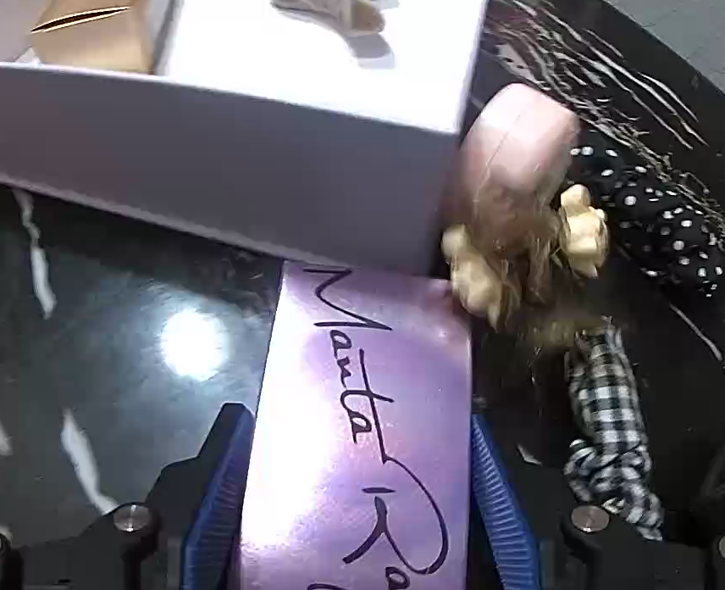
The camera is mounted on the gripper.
What's the spatial distance between point column 500, row 109 and the open lilac box at column 189, row 151 in centimetres? Roughly is fine. Write numbers in words.
eight centimetres
Say the depth of the open lilac box at column 189, row 151. Answer in centimetres. Roughly is fine. Write numbers in words.
thirteen centimetres
The gold box at column 104, row 7 closer than point column 700, row 466? Yes or no?
no
Camera distance of point column 500, row 109 in centimetres? Roughly is fine. Write numbers in words.
twelve centimetres
Depth estimate for point column 379, row 542, please. Answer in centimetres. Roughly is fine. Write numbers in words.
ten centimetres
Between point column 61, row 58 and point column 584, row 476, which is at greater depth?
point column 61, row 58
